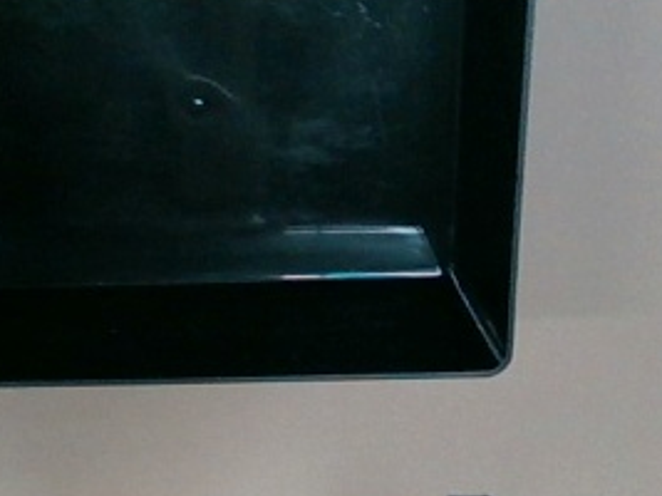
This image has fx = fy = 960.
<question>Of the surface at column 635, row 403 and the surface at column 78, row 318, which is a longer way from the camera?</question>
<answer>the surface at column 635, row 403</answer>
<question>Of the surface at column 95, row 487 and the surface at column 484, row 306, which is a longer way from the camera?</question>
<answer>the surface at column 95, row 487</answer>
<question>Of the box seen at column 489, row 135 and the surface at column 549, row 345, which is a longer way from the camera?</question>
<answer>the surface at column 549, row 345</answer>
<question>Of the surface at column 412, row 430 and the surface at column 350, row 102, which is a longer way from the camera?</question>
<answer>the surface at column 412, row 430</answer>
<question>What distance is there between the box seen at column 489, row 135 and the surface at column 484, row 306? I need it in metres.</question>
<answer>roughly 0.095 m</answer>
